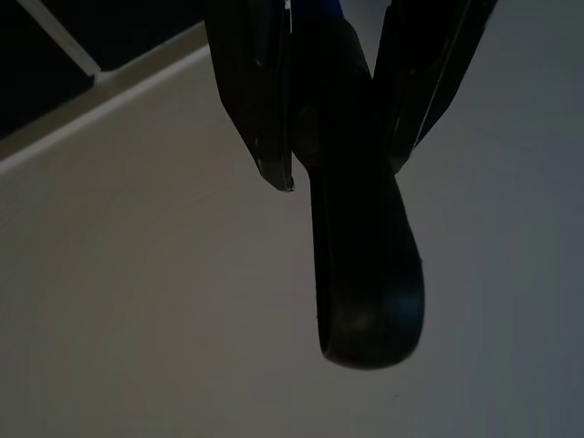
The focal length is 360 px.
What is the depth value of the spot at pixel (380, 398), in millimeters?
Looks like 341 millimeters.
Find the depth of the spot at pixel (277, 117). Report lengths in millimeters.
71 millimeters or so.
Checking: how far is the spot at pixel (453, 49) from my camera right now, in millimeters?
62 millimeters or so.
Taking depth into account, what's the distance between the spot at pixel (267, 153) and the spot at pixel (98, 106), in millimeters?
Roughly 763 millimeters in a straight line.
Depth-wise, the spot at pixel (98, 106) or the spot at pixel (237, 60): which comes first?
Closer: the spot at pixel (237, 60)
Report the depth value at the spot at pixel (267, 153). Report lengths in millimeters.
80 millimeters or so.
